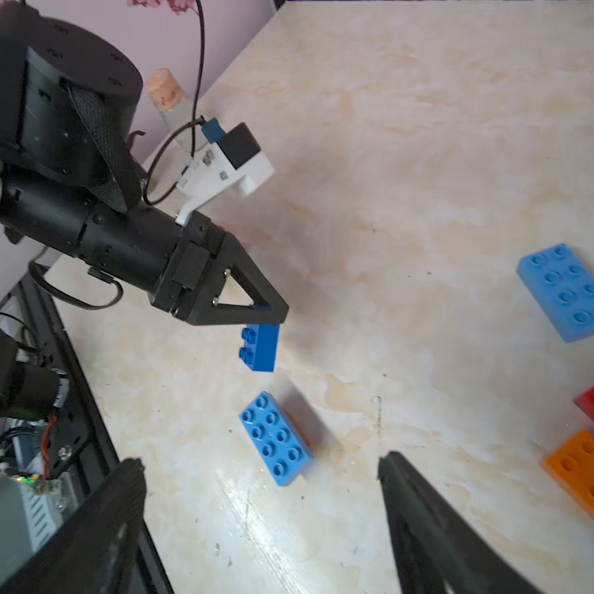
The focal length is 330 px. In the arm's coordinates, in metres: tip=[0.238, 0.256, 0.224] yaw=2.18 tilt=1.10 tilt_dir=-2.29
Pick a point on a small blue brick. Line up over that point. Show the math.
Small blue brick: at (261, 335)
Spot straight below the gripper: (380, 507)
Error right in the image ≈ -0.064 m
Error up in the image ≈ 0.113 m
Image right, in the arm's axes = (cos(yaw), sin(yaw)) = (cos(2.18), sin(2.18)) = (-0.572, 0.820)
Image up, in the arm's axes = (-sin(yaw), cos(yaw)) = (-0.820, -0.572)
Move = error right × image right + error up × image up = -0.064 × (-0.572, 0.820) + 0.113 × (-0.820, -0.572) = (-0.056, -0.117) m
New position = tip + move = (0.238, 0.256) + (-0.056, -0.117) = (0.182, 0.139) m
Distance to move = √((-0.056)² + (-0.117)²) = 0.130 m
Lined up already (within 0.02 m)? 0.130 ≥ 0.02, so no
